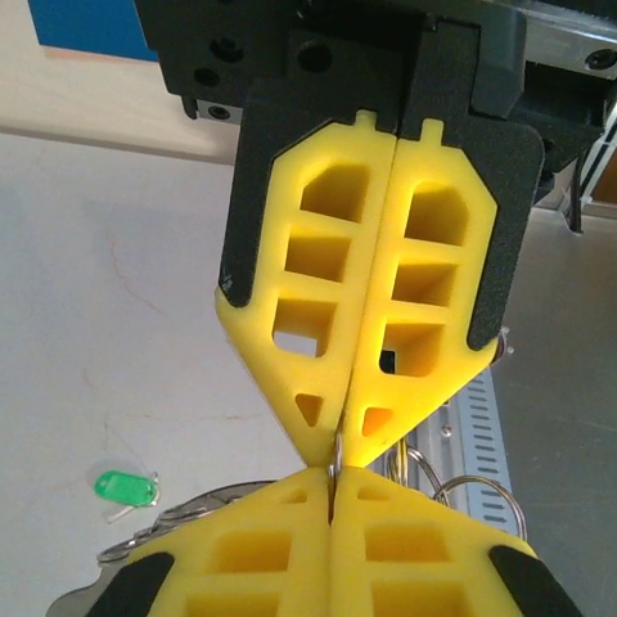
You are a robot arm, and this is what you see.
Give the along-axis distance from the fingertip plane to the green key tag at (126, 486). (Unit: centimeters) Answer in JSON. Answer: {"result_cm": 22.5}
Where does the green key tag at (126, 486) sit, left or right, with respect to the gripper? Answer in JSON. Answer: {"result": "left"}
